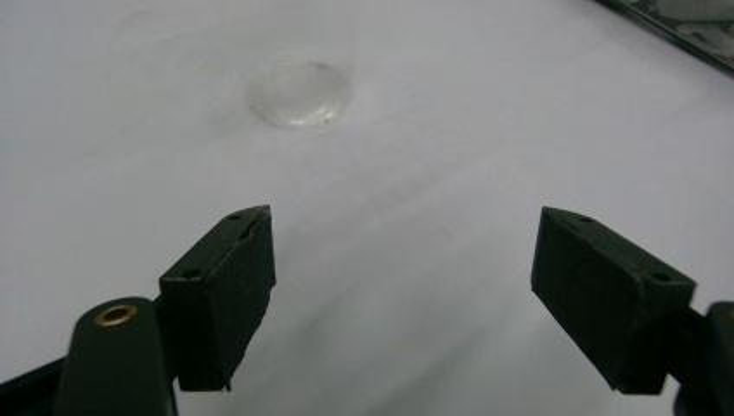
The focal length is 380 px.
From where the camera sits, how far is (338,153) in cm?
16.3

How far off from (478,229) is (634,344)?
0.262 ft

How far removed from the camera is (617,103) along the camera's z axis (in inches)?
7.45

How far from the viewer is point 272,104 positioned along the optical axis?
176mm

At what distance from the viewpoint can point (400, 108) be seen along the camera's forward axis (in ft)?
0.590

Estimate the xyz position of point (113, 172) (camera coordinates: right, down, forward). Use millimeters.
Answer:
(-103, -15, 152)

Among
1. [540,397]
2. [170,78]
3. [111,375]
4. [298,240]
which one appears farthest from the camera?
[170,78]

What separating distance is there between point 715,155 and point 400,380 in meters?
0.179

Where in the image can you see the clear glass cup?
(300,89)

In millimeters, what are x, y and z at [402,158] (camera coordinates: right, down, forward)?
(15, -22, 163)

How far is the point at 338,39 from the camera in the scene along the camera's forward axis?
8.16 inches

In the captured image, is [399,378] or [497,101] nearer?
[399,378]

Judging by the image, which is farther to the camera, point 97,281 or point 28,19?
point 28,19

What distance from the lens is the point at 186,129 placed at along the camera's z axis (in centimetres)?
16.6

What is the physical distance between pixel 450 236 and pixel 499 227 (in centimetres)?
2.0

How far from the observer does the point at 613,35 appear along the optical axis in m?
0.222

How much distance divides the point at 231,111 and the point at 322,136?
0.045 m

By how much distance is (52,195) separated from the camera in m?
0.145
